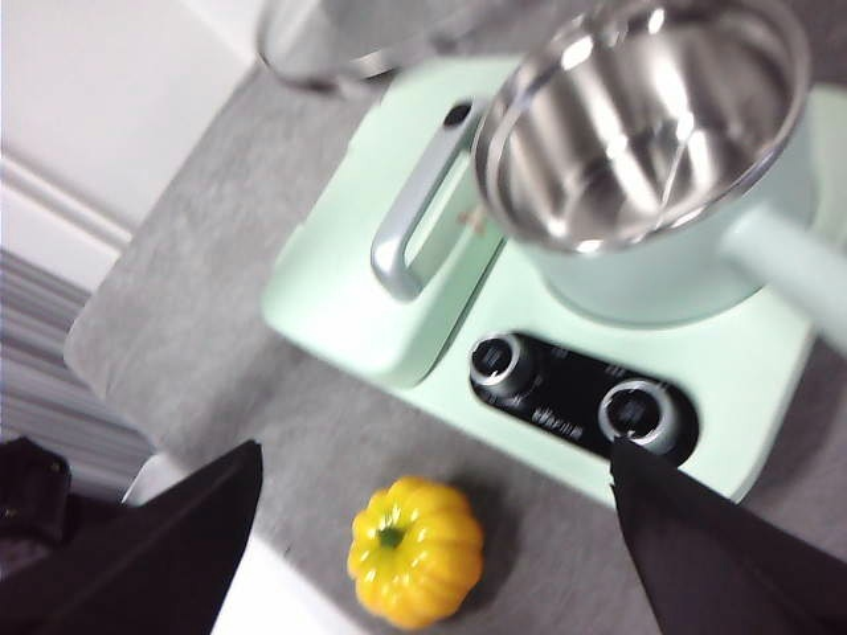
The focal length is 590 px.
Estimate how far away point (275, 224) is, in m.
0.655
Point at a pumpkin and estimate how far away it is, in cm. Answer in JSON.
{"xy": [413, 552], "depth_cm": 33.7}
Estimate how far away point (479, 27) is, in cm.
62.8
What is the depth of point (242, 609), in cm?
44.2
